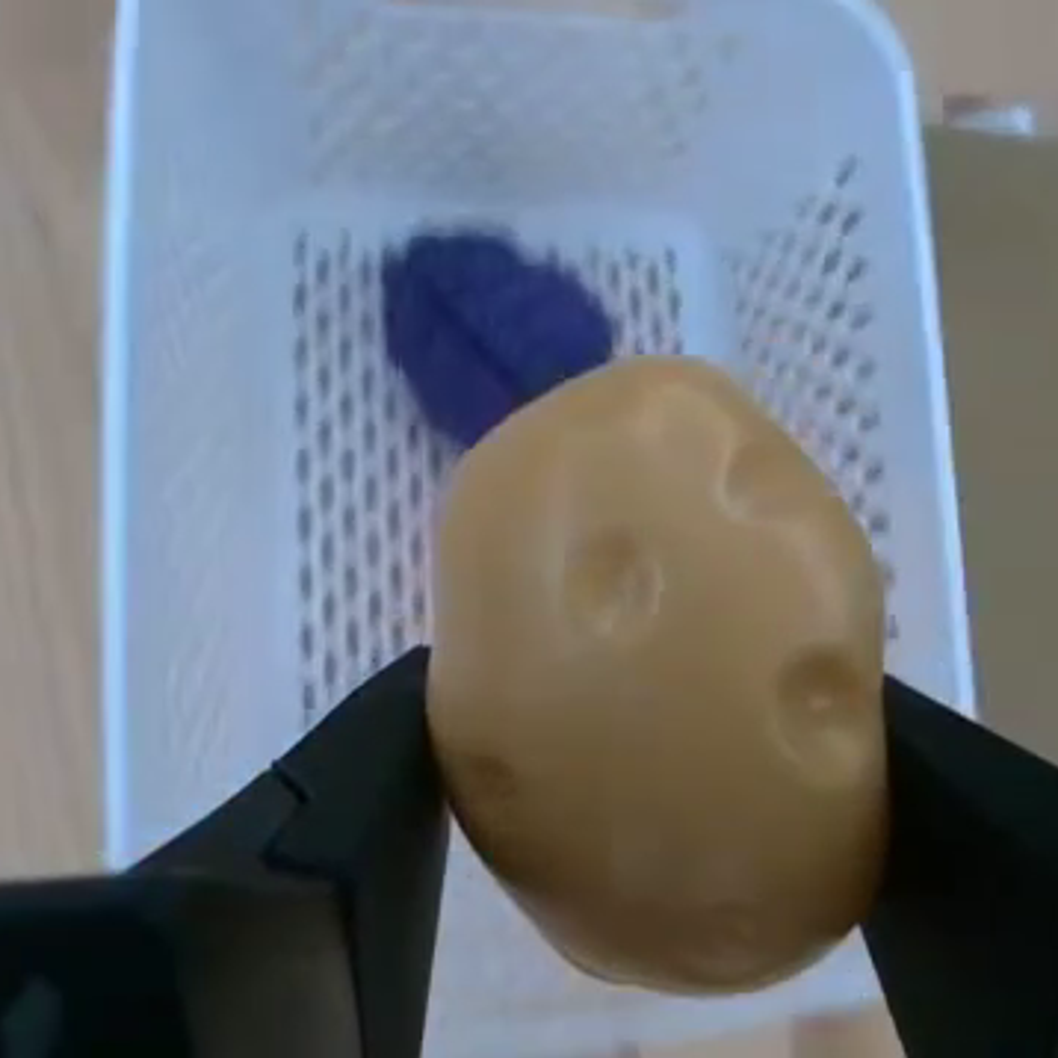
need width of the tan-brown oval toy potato Roughly 0.039m.
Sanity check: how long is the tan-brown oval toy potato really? around 0.057m
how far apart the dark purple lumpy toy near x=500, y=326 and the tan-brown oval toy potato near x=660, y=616 0.143m
